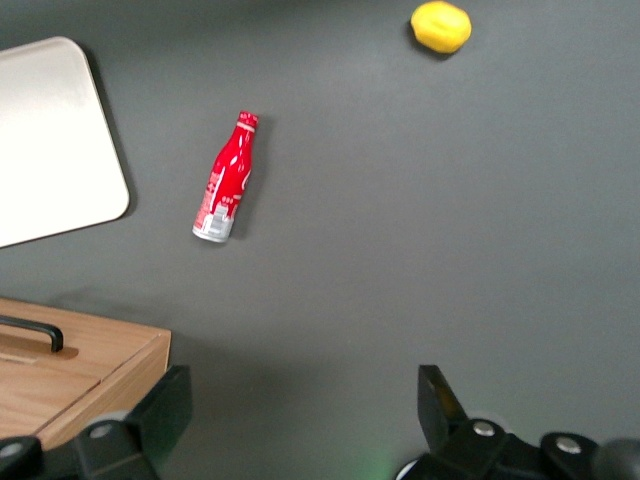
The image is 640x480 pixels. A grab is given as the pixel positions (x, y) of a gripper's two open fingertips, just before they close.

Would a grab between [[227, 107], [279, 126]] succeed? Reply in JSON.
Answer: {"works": false, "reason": "off_balance"}

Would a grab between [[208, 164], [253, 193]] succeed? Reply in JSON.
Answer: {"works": true}

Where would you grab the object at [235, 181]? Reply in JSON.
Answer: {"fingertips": [[208, 169], [254, 186]]}

